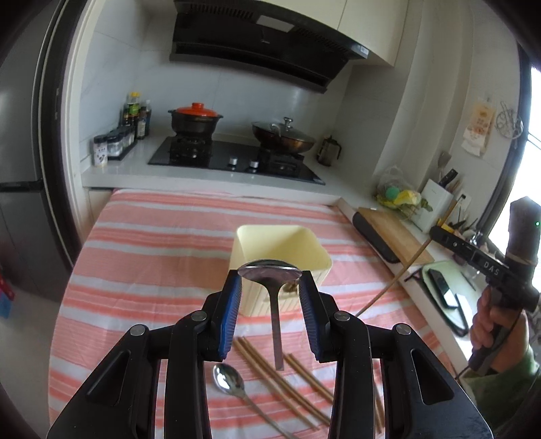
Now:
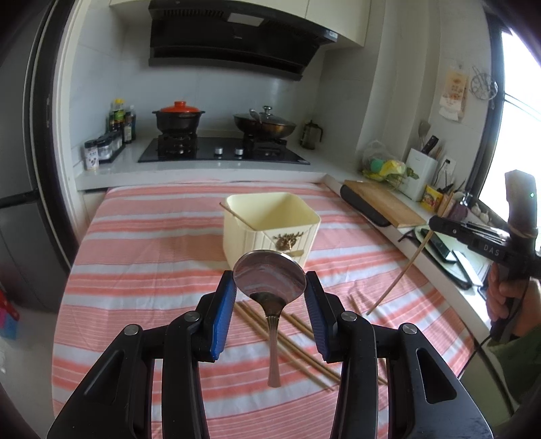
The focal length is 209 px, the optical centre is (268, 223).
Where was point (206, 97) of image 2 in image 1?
[225, 100]
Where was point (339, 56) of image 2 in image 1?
[367, 73]
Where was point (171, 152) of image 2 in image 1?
[184, 155]
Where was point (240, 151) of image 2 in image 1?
[255, 164]
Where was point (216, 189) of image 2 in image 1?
[226, 204]
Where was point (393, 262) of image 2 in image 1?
[396, 301]
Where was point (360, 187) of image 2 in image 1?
[373, 217]
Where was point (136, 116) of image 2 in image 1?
[152, 112]
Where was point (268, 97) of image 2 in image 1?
[289, 108]
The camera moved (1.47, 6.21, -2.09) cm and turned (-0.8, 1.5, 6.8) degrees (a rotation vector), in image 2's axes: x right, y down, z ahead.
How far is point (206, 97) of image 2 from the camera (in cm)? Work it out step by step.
Match in image 1: (225, 100)
Lens distortion: too large to triangulate
Estimated depth ≈ 101.1 cm
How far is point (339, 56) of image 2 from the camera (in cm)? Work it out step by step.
Match in image 1: (367, 73)
Lens distortion: too large to triangulate
Estimated depth ≈ 92.7 cm
